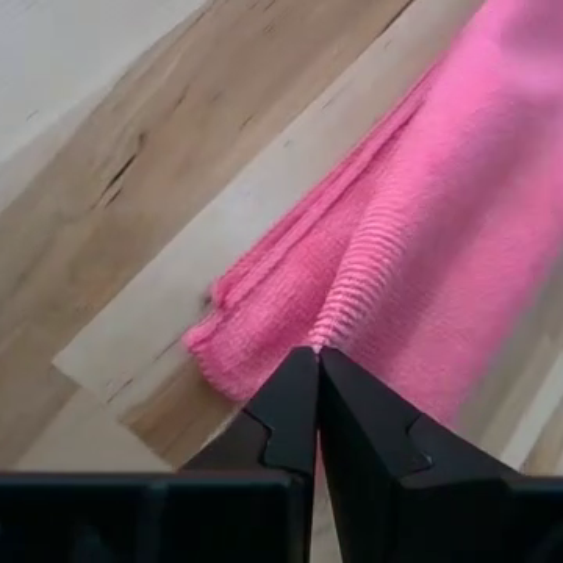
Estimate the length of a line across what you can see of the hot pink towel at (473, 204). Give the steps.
Real size ≈ 7.2 cm
Opposite edges: (368, 136), (555, 257)
Apparent size = √((555 − 368)² + (257 − 136)²) = 223 px
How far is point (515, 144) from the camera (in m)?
0.160
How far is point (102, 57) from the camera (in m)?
0.142
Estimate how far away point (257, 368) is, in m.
0.140
